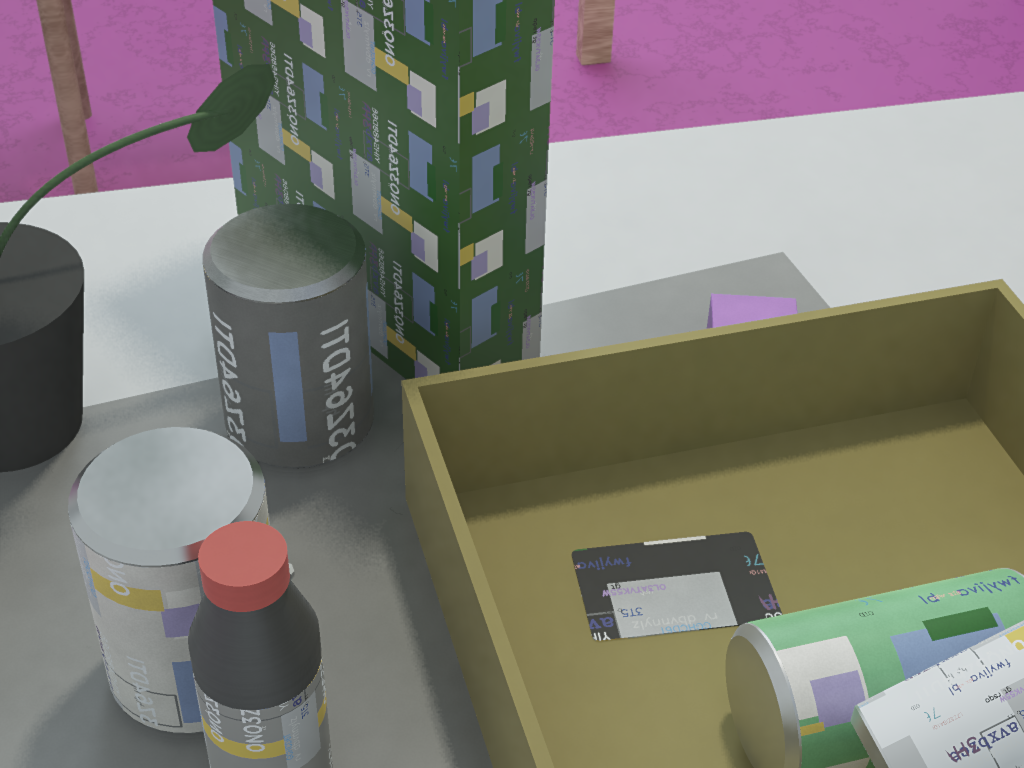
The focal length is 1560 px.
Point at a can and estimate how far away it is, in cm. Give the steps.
Position in the image: (291, 333)
Endpoints: (281, 204), (295, 467)
Span in the image = √((295 − 281)² + (467 − 204)²) = 263 px
Real span ≈ 12.6 cm
Depth = focal length × real span ÷ span in the image = 1560 × 12.6 ÷ 263 = 74.7 cm
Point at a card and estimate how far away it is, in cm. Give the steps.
Position in the image: (674, 586)
Endpoints: (582, 596), (767, 575)
Span in the image = √((767 − 582)² + (596 − 575)²) = 186 px
Real span ≈ 8.5 cm
Depth = focal length × real span ÷ span in the image = 1560 × 8.5 ÷ 186 = 71.3 cm
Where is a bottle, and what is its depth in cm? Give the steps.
Position in the image: (257, 656)
Endpoints: (190, 653), (320, 641)
Span in the image = √((320 − 190)² + (653 − 641)²) = 131 px
Real span ≈ 4.6 cm
Depth = focal length × real span ÷ span in the image = 1560 × 4.6 ÷ 131 = 54.8 cm
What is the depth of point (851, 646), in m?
0.595
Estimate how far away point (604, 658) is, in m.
0.671
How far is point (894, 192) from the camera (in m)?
0.950
